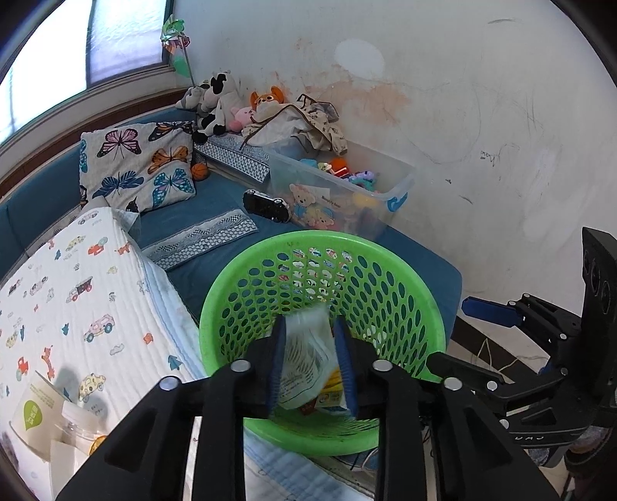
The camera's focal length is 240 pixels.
- quick q: the point at (316,232) farther from cam than the point at (355,155)?
- No
- Give me the range from the camera to the point at (498,309).
- Close to 15.1cm.
- Q: distance between the point at (366,454) and the point at (498,309)?
- I get 42.2cm.
